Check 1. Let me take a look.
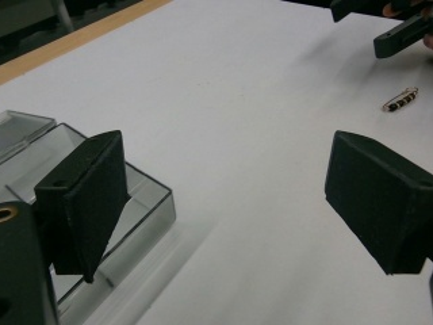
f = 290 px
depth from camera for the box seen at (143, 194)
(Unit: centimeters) 21.7 cm
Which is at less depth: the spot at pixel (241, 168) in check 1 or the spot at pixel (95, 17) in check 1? the spot at pixel (241, 168) in check 1
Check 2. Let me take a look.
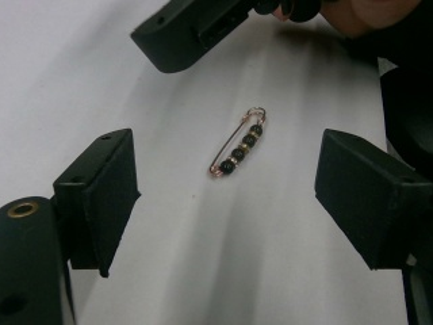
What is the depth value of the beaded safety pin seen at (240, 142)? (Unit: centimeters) 16.4 cm
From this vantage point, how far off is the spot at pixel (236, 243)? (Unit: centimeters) 14.1 cm
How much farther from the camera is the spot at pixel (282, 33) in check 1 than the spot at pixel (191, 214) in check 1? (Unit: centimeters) 22.1 cm
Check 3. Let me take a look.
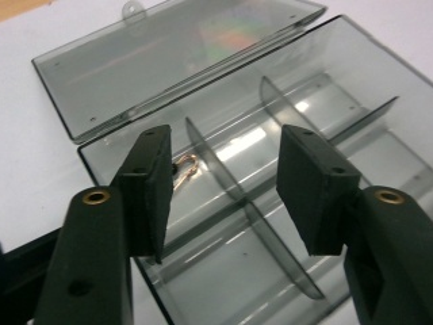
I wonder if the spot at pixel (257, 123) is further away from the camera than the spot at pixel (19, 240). yes
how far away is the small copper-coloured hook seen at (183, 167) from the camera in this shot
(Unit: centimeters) 18.8 cm
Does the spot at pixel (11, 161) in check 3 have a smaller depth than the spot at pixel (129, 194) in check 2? no
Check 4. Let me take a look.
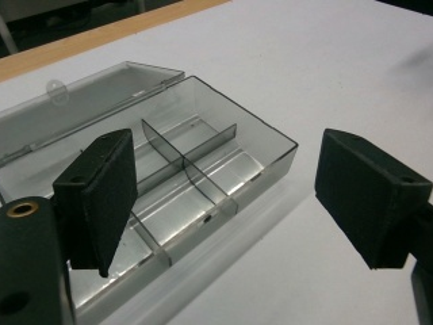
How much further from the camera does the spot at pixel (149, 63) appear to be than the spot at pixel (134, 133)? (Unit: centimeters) 11.6 cm
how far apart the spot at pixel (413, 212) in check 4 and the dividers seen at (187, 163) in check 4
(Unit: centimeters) 17.4 cm
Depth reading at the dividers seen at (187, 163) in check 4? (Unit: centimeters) 23.3 cm
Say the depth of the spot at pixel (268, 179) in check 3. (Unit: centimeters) 18.6 cm
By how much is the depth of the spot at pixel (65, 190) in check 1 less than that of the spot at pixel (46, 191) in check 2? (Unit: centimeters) 7.6 cm
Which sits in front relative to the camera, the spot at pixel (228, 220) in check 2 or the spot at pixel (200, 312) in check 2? the spot at pixel (200, 312) in check 2
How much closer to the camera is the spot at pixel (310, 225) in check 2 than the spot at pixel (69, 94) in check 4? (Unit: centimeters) 17.6 cm
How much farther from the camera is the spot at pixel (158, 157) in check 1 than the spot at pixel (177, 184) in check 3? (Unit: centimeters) 9.2 cm
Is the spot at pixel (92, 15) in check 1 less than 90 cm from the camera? no
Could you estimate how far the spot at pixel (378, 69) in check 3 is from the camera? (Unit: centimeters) 18.9 cm
